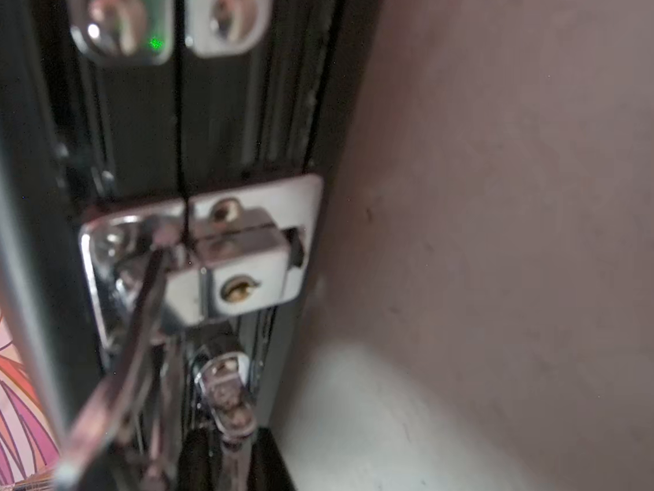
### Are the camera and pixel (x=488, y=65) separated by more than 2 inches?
Yes

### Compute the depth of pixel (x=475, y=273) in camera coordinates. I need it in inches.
3.4

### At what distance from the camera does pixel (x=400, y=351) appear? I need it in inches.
4.3

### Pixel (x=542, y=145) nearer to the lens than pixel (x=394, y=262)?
Yes

